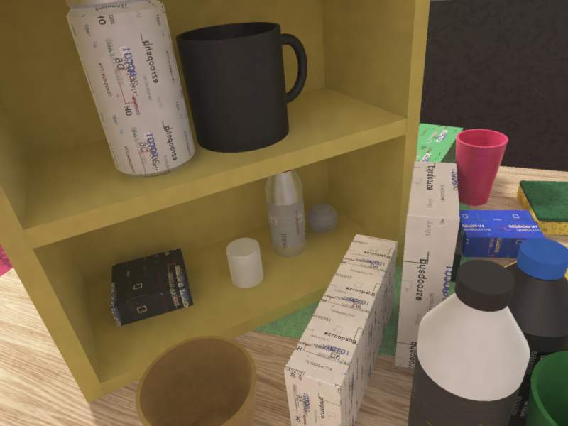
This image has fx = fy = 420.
1. depth from camera for the box near <343, 337>
Report lengths in centimeters.
31.1 cm
2. What's the distance from my viewpoint to the mug near <239, 84>, in centimeters?
34.6 cm
3. What's the distance to the bottle near <286, 214> from the camera position, in centimeters?
48.3 cm
4. Is point <324, 282> more than 70 cm from where the picture was taken? Answer yes or no.
no
5. Identify the one closer to the camera: point <128, 72> or point <547, 194>.
point <128, 72>
6. Need depth of point <80, 224> from the camera. Report lengths in centimeters.
31.0 cm
